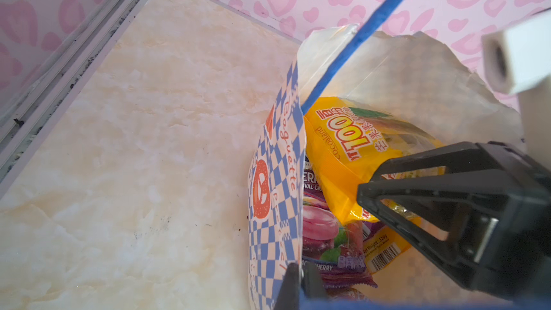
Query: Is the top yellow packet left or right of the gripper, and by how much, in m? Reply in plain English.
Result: Best guess: 0.056 m to the right.
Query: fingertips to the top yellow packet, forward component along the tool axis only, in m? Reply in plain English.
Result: That'd be 0.130 m.
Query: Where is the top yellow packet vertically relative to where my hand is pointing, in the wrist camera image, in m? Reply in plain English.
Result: You need 0.006 m up.
